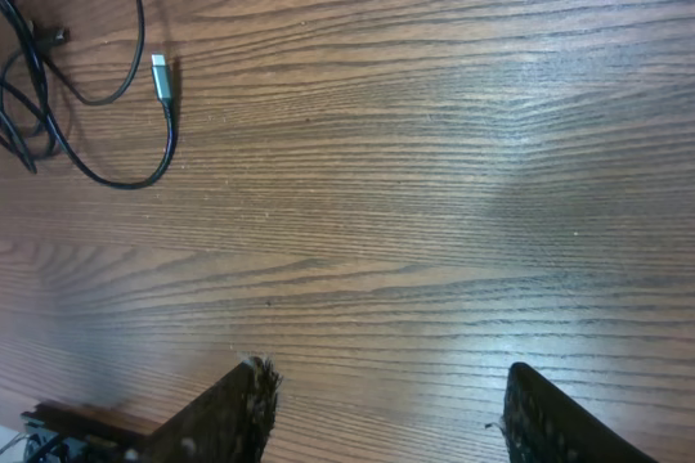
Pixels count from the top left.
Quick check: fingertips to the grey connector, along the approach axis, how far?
around 228 mm
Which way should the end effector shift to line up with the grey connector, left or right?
left
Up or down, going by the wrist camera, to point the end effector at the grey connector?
up
